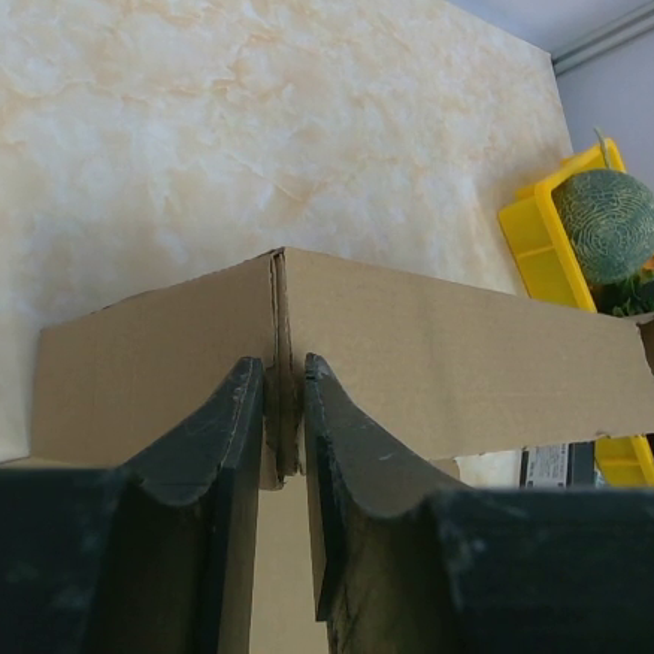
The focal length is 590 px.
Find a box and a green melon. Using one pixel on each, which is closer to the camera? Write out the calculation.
Box: at (468, 371), depth ≈ 19.5 cm
Green melon: at (614, 220), depth ≈ 55.9 cm
Comparison: 19.5 < 55.9
Closer to the camera: box
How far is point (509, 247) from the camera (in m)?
0.617
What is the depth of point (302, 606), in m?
0.353
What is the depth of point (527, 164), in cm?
69.0
